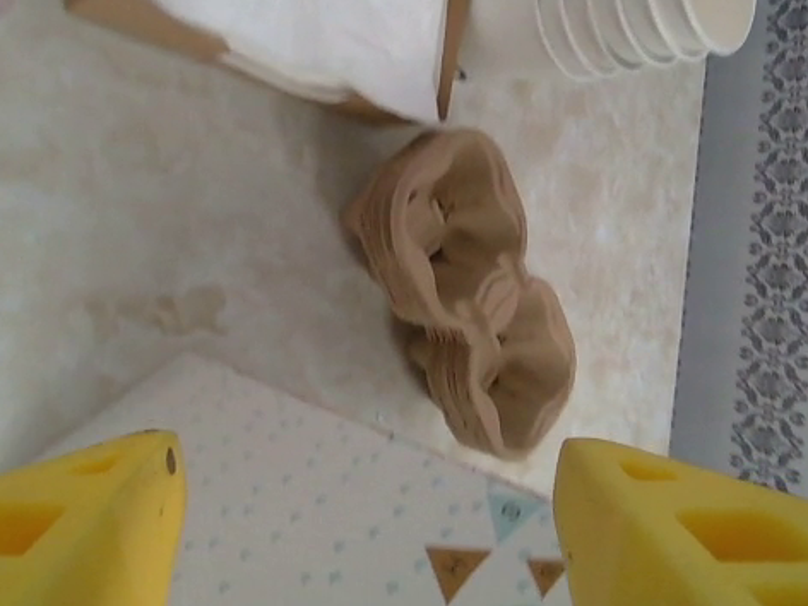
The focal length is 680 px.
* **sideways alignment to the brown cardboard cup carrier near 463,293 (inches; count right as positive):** +2.2
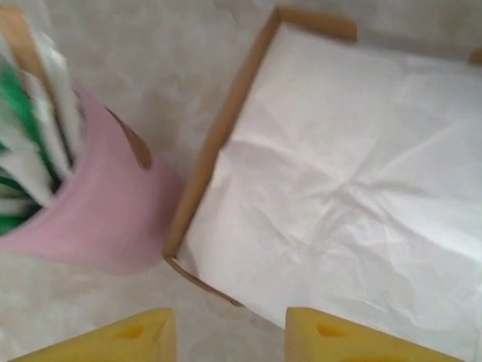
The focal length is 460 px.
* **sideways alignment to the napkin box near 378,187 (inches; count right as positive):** +3.9
